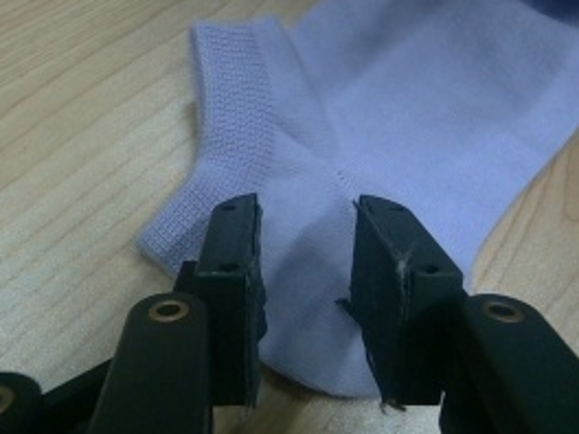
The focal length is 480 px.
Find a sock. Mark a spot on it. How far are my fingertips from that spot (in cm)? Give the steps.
Where the fingertips would meet: pixel (303, 253), depth ≈ 11.4 cm
Sock: pixel (409, 99), depth ≈ 12.8 cm
Forward = object depth - fingertip depth = 12.8 - 11.4 = 1.4 cm
Right of the fingertips ≈ 3.0 cm
Down from the fingertips ≈ -4.0 cm
Straight-line distance = √(forward² + right² + down²) = √(1.4² + 3.0² + (-4.0)²) = 5.2 cm
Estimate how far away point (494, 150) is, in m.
0.13
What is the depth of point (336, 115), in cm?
12.0
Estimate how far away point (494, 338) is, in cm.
6.1
